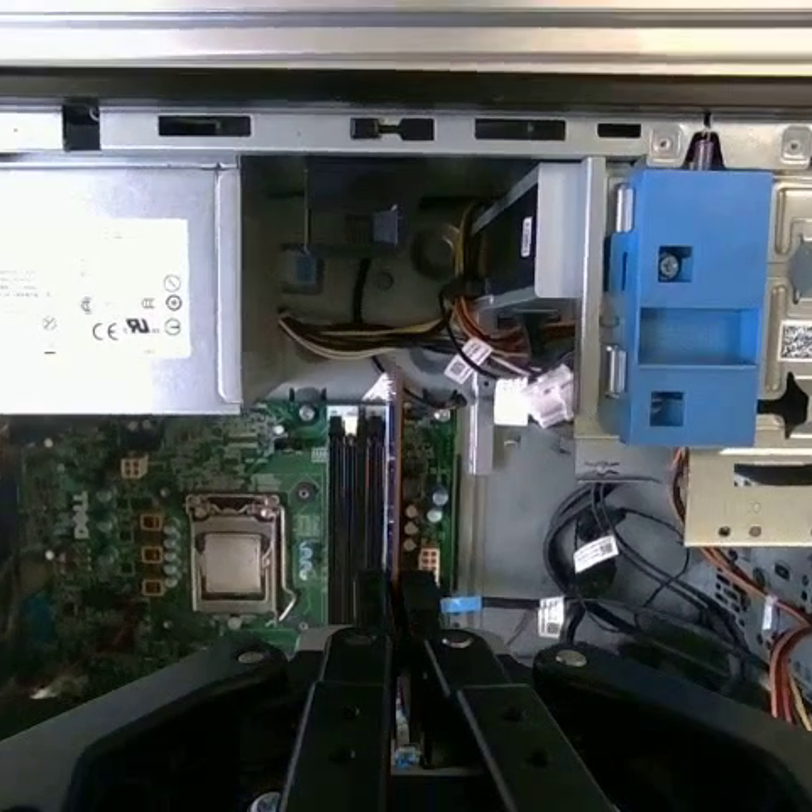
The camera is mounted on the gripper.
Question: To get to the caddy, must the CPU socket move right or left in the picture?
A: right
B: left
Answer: A

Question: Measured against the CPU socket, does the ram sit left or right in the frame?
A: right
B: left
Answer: A

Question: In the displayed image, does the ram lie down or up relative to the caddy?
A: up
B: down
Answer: B

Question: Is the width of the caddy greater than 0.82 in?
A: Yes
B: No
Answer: A

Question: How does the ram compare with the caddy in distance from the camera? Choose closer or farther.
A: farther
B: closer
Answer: A

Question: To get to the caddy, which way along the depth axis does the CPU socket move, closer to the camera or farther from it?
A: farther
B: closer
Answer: B

